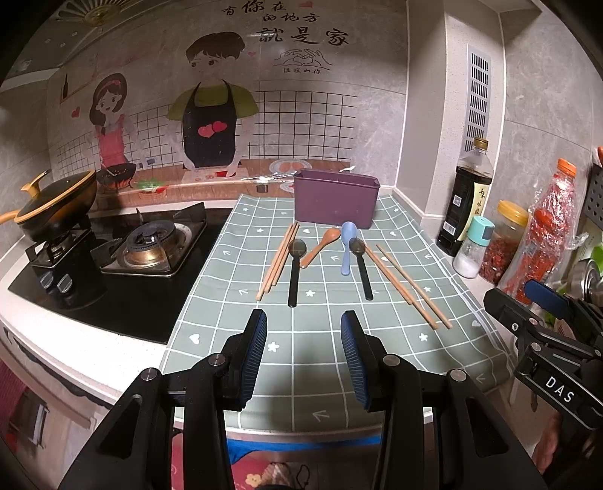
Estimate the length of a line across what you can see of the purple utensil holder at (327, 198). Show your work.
True span ≈ 18.1 cm
Edges: (294, 193), (375, 203)
Span in pixels = √((375 − 294)² + (203 − 193)²) = 82 px
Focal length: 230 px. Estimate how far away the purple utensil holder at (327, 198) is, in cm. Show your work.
Depth = focal length × true span / span in pixels = 230 × 18.1 / 82 = 50.8 cm
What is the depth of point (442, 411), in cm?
5.5
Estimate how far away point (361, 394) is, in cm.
7.1
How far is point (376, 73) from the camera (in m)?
0.46
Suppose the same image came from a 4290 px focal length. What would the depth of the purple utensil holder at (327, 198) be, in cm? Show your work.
Depth = focal length × true span / span in pixels = 4290 × 18.1 / 82 = 946.9 cm
